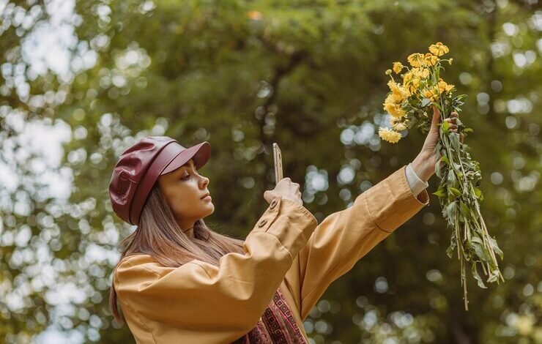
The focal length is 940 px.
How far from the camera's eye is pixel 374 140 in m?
7.50

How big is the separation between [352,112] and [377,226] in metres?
4.41

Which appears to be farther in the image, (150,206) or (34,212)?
(34,212)

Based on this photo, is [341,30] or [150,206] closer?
[150,206]

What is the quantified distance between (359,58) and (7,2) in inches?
101

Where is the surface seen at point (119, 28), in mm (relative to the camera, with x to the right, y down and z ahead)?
(-1084, -1027, 6707)

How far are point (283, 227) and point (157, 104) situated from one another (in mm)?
4722

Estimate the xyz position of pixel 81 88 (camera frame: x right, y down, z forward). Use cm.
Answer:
(-153, -67, 760)

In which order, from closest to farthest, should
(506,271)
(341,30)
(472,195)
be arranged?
1. (472,195)
2. (341,30)
3. (506,271)

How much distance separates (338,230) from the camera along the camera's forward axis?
309 centimetres

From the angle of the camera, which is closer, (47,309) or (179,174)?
(179,174)

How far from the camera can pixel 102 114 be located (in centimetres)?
733

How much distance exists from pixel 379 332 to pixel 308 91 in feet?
8.33

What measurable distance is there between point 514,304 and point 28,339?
431 cm

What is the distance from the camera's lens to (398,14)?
6.71 meters

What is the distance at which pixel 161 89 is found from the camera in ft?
24.1

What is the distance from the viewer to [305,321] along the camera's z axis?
26.7 feet

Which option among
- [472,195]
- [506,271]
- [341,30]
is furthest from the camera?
[506,271]

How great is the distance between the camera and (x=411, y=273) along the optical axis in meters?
7.94

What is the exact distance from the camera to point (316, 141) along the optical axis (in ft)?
24.7

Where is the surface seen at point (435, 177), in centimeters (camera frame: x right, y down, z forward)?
(115, 4, 659)

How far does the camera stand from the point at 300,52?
286 inches

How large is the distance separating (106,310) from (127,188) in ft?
15.7
